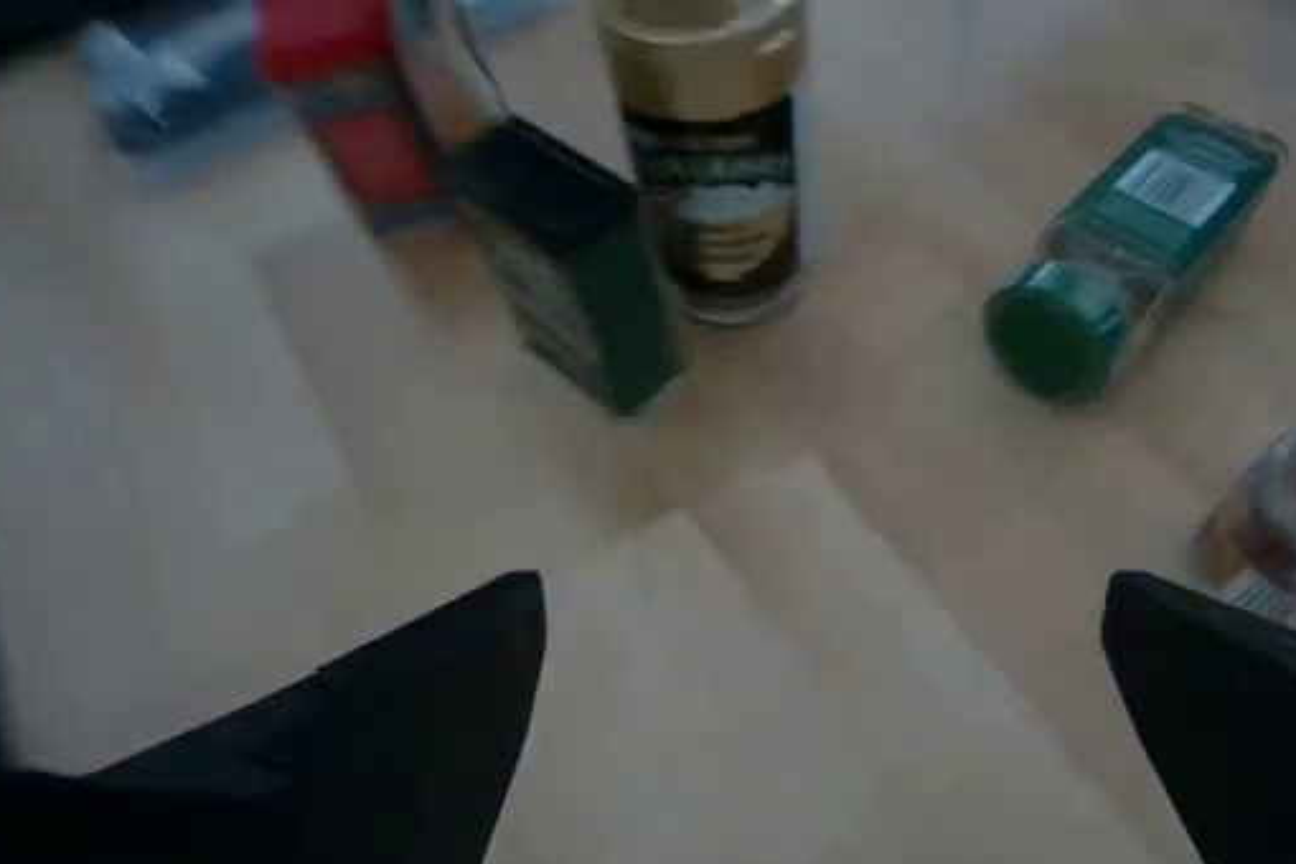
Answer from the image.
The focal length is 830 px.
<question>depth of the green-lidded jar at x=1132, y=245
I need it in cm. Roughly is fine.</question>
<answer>25 cm</answer>
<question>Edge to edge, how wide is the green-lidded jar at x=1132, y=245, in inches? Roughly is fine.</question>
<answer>2 in</answer>
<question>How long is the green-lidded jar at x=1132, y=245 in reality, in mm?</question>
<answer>112 mm</answer>
